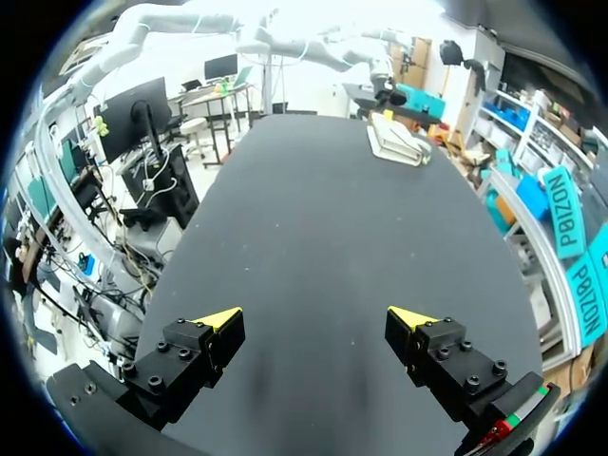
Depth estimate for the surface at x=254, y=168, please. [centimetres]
41.8 centimetres
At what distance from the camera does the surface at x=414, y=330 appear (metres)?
0.075 metres
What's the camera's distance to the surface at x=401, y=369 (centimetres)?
18.1 centimetres
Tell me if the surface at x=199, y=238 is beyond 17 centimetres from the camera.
yep
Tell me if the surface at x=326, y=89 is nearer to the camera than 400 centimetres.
yep
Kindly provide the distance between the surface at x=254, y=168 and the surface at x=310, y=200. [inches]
6.6 inches
